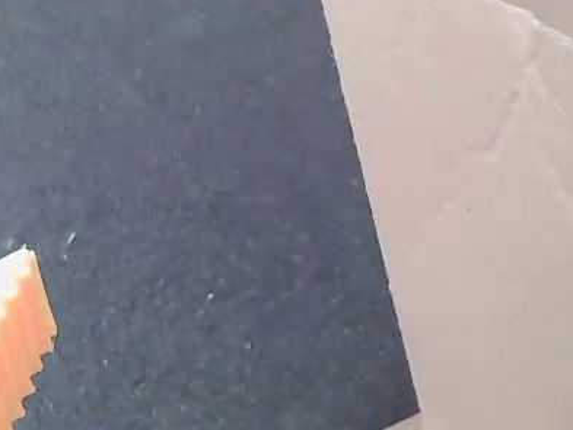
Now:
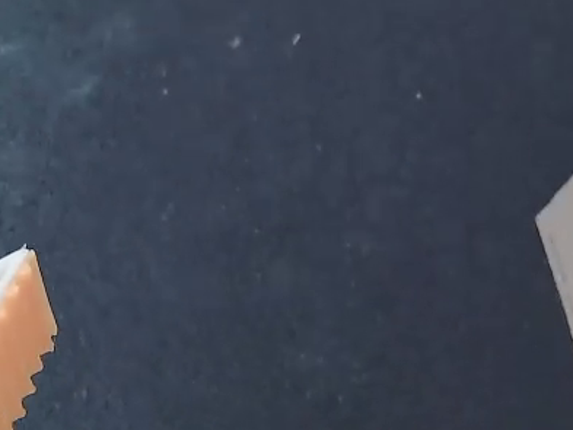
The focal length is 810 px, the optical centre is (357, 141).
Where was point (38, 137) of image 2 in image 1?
out of view
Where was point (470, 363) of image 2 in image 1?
out of view
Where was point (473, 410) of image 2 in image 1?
out of view
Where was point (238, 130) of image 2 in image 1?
hidden
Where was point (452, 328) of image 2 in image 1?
out of view
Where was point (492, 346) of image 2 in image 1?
out of view
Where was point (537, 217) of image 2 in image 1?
out of view
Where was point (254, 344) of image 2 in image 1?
out of view
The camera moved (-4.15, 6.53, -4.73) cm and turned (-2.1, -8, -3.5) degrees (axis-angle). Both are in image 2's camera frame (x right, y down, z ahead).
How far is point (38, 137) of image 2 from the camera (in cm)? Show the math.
Match in image 1: out of view, so can't triangulate
Estimated depth ≈ 31.8 cm
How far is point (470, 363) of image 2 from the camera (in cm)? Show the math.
Match in image 1: out of view, so can't triangulate
Estimated depth ≈ 29.9 cm
